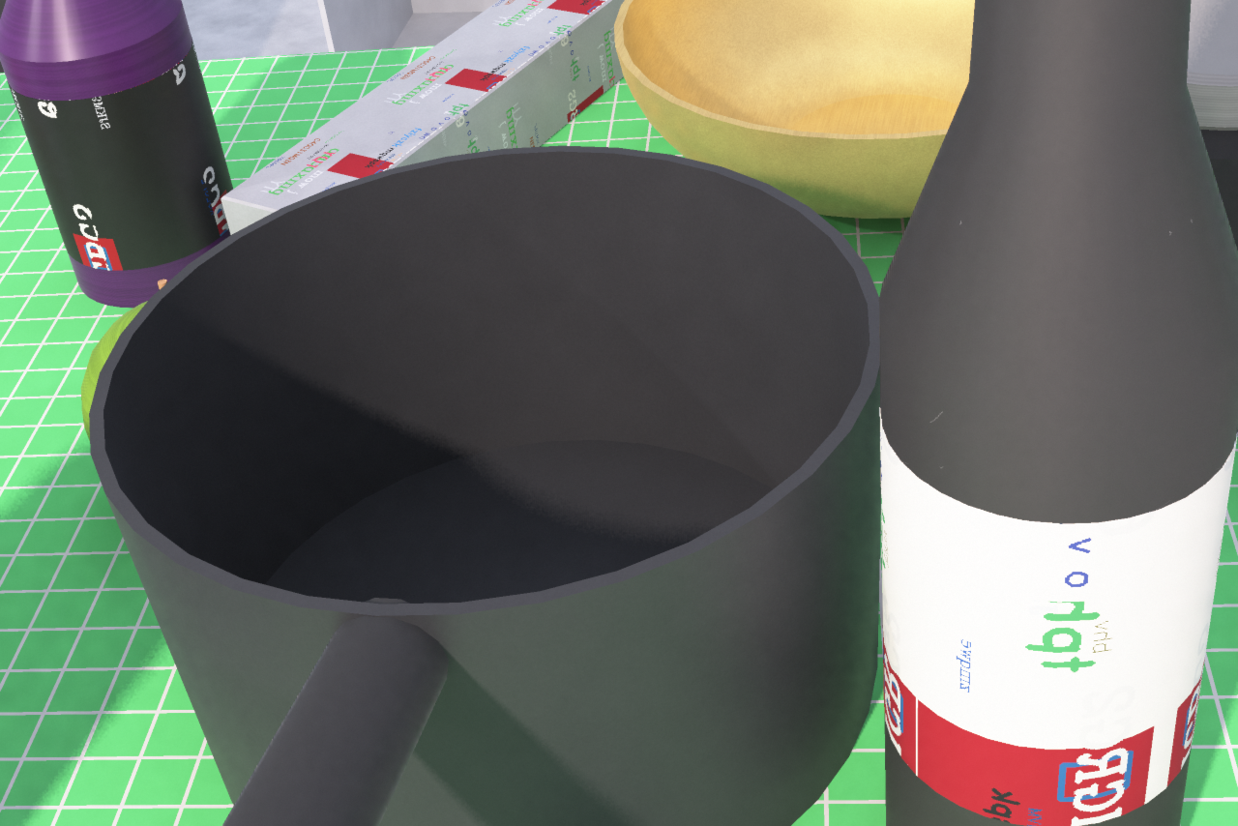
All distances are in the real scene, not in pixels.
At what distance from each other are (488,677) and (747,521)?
0.180 ft

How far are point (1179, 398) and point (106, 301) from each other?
1.341 ft

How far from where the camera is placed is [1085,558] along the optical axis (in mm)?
277

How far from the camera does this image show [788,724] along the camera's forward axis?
35.5 centimetres

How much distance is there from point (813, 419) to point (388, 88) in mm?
253

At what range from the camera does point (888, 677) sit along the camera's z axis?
0.331 m

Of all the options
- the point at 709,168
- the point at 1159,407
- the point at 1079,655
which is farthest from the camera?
the point at 709,168

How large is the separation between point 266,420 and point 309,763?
0.603ft

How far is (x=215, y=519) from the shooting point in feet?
1.390

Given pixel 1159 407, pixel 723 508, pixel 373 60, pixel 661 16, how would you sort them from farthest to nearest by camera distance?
pixel 373 60
pixel 661 16
pixel 723 508
pixel 1159 407

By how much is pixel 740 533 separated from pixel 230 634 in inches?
3.87

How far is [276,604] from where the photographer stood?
0.309 metres

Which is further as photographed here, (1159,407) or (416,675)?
(416,675)

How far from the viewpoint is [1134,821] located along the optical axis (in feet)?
1.057

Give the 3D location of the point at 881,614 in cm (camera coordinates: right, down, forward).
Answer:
(6.5, 5.0, 42.3)

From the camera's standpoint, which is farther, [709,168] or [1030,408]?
[709,168]

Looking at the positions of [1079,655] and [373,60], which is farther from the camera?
[373,60]

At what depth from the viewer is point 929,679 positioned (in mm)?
311

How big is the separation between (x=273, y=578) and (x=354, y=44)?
54.39 inches

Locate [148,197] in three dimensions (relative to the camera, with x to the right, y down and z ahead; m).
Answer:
(-0.152, -0.069, 0.551)

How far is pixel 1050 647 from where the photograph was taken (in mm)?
290

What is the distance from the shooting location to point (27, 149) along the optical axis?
678mm

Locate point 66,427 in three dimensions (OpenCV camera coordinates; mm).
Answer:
(-169, 4, 523)
